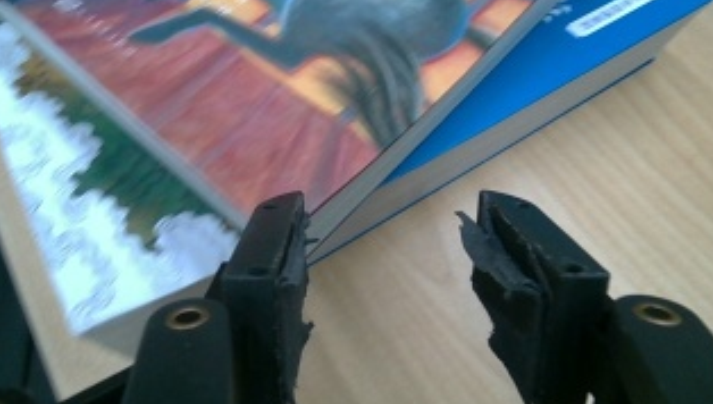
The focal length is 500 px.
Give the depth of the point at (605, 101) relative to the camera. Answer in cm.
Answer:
The depth is 20.9 centimeters.
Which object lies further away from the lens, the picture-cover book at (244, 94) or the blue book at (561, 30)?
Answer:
The blue book lies farther out.
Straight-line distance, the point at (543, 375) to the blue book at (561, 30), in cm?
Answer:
They're about 14.2 centimeters apart.
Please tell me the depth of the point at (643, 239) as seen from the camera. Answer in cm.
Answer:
The camera is 18.2 centimeters from the point at (643, 239).
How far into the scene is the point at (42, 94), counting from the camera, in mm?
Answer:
139 millimeters from the camera.
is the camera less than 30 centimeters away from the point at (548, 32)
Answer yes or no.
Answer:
Yes.
